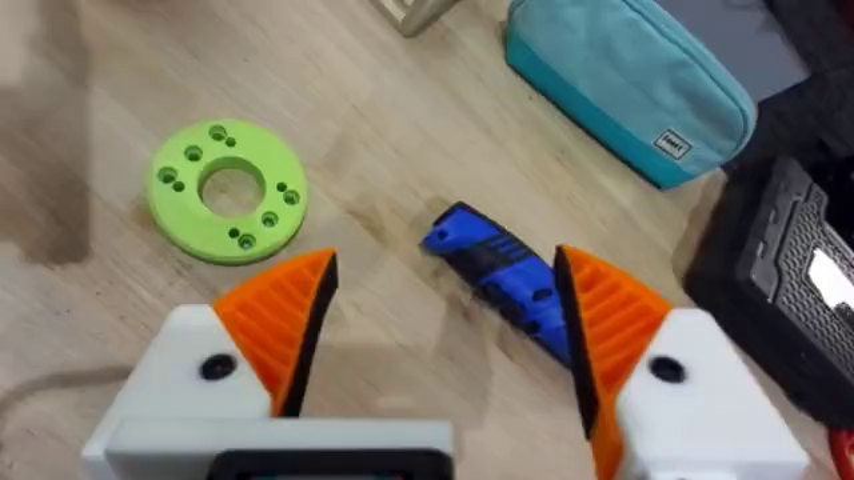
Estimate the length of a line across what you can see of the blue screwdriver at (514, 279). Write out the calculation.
Real span ≈ 5.0 cm
Edge pixels: (491, 307), (536, 254)
Apparent span = √((536 − 491)² + (307 − 254)²) = 70 px
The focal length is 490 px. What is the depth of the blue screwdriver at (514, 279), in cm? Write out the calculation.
Distance from the camera = focal length × real span ÷ apparent span = 490 × 5.0 ÷ 70 = 35.0 cm
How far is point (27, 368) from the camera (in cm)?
25.0
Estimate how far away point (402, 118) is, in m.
0.369
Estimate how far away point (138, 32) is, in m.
0.305
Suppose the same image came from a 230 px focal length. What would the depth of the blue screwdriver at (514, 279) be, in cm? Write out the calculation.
Distance from the camera = focal length × real span ÷ apparent span = 230 × 5.0 ÷ 70 = 16.4 cm
